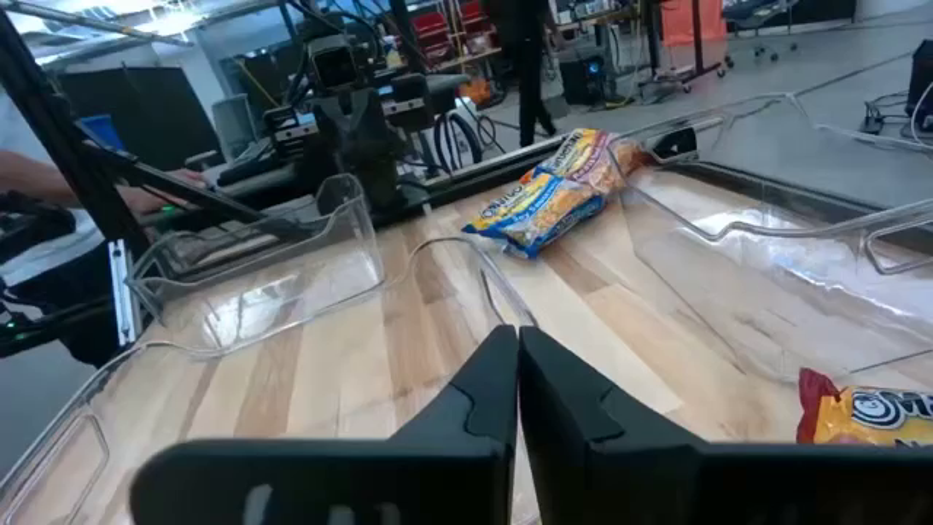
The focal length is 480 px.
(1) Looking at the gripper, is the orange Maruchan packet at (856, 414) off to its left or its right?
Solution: right
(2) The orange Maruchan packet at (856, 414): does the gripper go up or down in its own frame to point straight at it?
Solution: down
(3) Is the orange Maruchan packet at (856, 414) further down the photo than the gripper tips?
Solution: yes
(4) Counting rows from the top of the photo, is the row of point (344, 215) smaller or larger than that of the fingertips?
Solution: smaller
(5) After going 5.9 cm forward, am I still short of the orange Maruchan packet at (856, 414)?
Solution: yes
